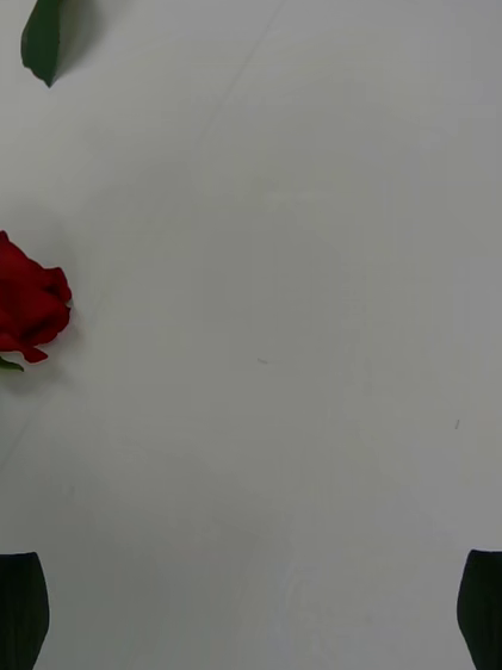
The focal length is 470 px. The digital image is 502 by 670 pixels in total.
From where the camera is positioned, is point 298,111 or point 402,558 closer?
point 402,558

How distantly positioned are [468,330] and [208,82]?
0.232 m

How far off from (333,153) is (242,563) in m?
0.223

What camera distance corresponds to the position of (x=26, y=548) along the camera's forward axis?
0.255 m

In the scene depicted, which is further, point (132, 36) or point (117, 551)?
point (132, 36)

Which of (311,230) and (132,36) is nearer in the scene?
(311,230)

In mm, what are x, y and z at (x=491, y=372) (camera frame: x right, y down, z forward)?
(108, 17, 211)

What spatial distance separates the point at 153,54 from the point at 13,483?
1.008ft

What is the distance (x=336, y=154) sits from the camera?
0.877 ft

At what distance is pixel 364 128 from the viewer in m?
0.267

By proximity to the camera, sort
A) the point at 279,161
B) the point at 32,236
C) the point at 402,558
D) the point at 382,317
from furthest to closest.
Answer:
the point at 32,236 → the point at 279,161 → the point at 382,317 → the point at 402,558

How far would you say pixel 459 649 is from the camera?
186 millimetres

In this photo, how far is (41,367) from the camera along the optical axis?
0.288m

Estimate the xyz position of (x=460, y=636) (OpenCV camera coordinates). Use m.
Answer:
(0.084, 0.121, 0.187)

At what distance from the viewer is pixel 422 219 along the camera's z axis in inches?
9.49

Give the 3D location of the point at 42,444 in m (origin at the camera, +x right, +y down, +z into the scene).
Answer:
(-0.123, 0.064, 0.272)

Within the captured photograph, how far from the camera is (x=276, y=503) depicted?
223 millimetres

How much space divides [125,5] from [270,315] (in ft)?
0.962

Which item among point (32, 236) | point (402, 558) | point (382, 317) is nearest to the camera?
point (402, 558)

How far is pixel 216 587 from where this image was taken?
0.220m

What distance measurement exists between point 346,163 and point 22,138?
0.834 ft

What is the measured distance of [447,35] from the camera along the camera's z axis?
10.52 inches

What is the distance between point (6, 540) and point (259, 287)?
0.202 m
